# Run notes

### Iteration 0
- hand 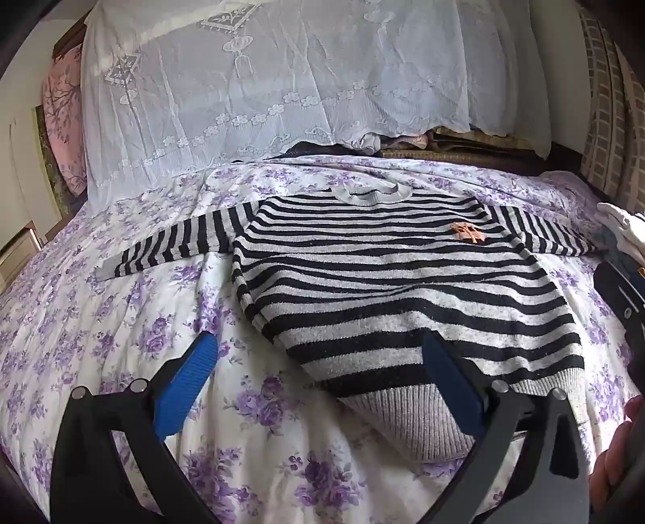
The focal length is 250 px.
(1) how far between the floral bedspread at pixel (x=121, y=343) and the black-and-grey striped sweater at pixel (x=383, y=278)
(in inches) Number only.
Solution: 12

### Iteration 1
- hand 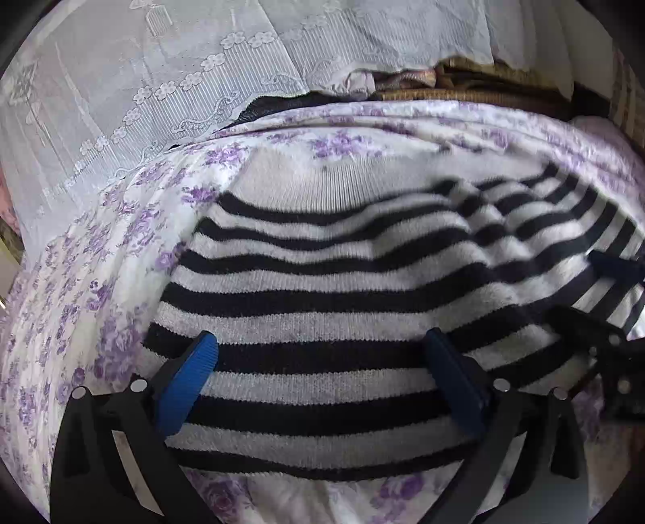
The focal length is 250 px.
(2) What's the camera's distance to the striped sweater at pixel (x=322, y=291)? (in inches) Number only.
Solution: 5
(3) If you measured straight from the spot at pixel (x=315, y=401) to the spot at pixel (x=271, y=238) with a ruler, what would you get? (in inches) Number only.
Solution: 4
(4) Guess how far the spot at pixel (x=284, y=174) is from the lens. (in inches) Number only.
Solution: 8
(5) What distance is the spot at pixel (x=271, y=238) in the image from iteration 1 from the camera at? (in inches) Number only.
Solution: 7
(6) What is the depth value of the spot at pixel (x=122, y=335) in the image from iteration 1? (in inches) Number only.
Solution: 5
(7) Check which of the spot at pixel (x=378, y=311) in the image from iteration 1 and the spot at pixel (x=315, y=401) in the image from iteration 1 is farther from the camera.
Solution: spot at pixel (x=378, y=311) in the image from iteration 1
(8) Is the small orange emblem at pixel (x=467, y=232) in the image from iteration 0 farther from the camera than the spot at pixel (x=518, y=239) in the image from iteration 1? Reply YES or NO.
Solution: YES.
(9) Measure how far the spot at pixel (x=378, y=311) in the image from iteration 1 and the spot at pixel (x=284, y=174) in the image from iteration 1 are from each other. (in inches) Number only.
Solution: 5
